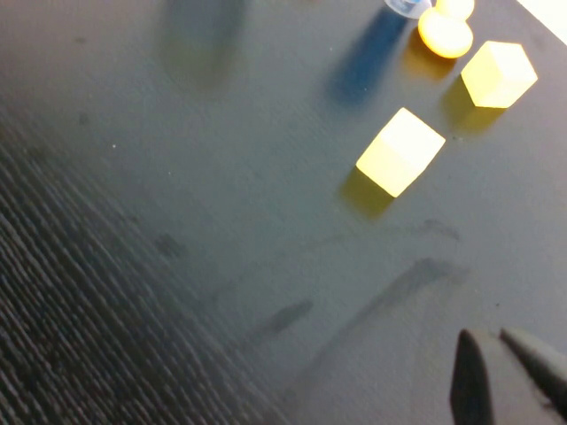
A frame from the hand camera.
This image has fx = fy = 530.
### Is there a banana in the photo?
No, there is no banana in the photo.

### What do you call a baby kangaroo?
A joey

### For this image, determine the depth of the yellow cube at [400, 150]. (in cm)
33.8

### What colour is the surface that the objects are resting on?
The surface is dark grey, close to black.

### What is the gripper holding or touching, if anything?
The gripper does not appear to be holding or touching anything.

